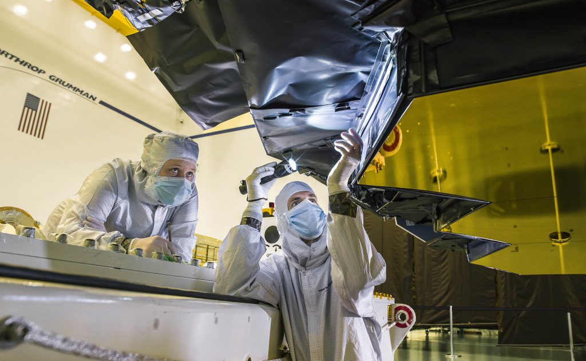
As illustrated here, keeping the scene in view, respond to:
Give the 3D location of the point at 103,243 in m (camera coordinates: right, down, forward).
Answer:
(-0.91, 0.30, 1.98)

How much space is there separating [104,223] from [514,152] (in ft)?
6.98

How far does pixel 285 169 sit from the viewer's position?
2.23m

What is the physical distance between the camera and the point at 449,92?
1.05 meters

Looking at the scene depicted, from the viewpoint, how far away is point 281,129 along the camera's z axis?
1.84 meters

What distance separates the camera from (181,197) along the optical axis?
8.20ft

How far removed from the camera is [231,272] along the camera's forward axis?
1.77m

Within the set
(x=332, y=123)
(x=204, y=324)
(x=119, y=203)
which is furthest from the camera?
(x=119, y=203)

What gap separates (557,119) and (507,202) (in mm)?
516

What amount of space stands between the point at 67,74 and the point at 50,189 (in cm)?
189

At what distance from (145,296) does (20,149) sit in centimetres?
620

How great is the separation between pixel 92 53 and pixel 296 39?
6.87 meters

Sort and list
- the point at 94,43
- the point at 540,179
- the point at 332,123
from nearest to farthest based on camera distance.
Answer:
1. the point at 540,179
2. the point at 332,123
3. the point at 94,43

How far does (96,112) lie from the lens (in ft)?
23.0

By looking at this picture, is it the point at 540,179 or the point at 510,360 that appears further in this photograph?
the point at 510,360

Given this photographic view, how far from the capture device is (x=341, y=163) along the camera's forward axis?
1.58m

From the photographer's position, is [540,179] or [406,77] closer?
[406,77]

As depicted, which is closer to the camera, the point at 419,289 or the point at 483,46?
the point at 483,46

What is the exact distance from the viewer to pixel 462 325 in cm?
779

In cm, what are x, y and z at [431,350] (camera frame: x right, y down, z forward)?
(208, 256, 616)

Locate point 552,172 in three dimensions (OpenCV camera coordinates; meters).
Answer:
(0.82, -0.03, 1.29)

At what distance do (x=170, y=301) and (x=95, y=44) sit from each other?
754 centimetres

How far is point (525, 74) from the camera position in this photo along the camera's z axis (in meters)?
0.95
